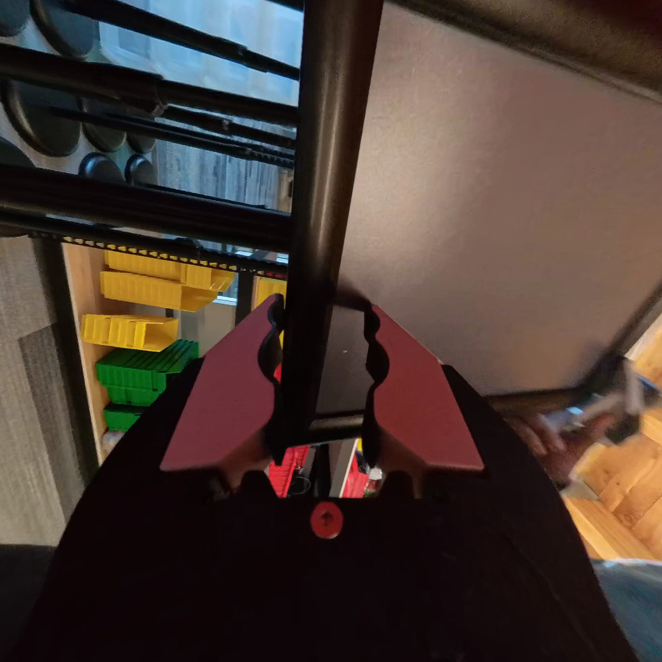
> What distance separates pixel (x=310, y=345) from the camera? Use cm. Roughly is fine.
15 cm.
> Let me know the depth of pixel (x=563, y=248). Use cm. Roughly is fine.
19 cm.
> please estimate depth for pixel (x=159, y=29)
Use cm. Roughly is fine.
65 cm.
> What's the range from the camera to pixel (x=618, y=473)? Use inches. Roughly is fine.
86 in.
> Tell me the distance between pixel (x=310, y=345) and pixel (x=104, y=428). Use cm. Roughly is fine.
144 cm.
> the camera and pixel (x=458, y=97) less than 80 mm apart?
No.
